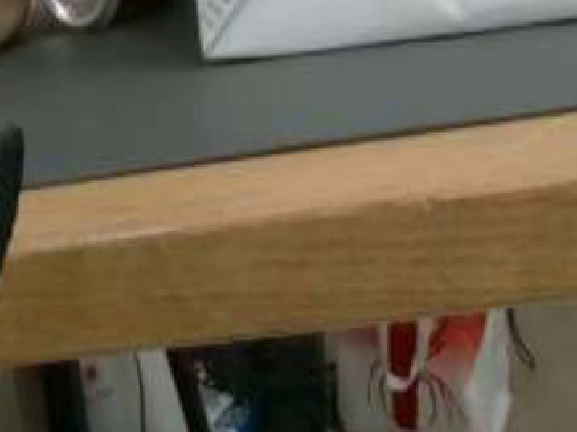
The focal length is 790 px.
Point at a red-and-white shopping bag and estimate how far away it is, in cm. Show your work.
Position in the image: (418, 383)
Edge pixels: (340, 402), (508, 387)
Size in the image = sqrt((508 - 340)**2 + (402 - 387)**2) = 169 px
True size ~ 30.1 cm
Depth = focal length * true size / size in the image = 790 * 30.1 / 169 = 140.7 cm
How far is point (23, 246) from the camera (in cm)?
17.3
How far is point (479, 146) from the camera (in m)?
0.18
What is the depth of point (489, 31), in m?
0.28
